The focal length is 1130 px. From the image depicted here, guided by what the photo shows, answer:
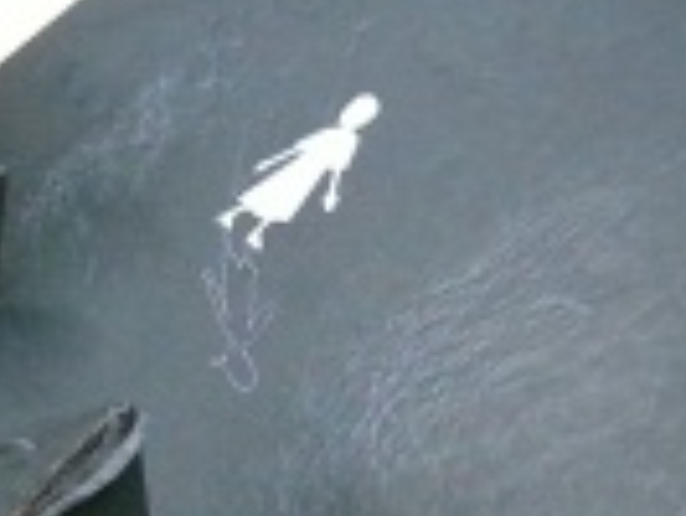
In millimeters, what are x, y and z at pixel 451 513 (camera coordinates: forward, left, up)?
(87, -9, -20)

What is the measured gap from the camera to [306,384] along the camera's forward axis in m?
0.103

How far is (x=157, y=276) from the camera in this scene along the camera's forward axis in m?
0.130

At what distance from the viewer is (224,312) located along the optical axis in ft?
0.385

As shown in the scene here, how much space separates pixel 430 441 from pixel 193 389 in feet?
0.092

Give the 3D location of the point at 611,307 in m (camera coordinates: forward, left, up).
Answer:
(0.093, -0.023, -0.004)

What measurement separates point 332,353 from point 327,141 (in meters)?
0.035

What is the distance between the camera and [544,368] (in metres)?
0.092

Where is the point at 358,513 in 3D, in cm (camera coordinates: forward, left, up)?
(9.2, -0.1, -2.1)

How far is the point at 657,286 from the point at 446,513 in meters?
0.026

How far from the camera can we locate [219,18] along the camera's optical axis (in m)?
0.168

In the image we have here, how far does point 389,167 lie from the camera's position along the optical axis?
0.121 meters

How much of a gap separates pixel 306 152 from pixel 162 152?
2.5cm

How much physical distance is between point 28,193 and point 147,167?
0.84 inches

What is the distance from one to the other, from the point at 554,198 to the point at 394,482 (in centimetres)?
3.1

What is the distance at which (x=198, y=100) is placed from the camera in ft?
0.504

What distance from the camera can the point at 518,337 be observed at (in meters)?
0.095

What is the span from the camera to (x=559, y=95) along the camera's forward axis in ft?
0.378
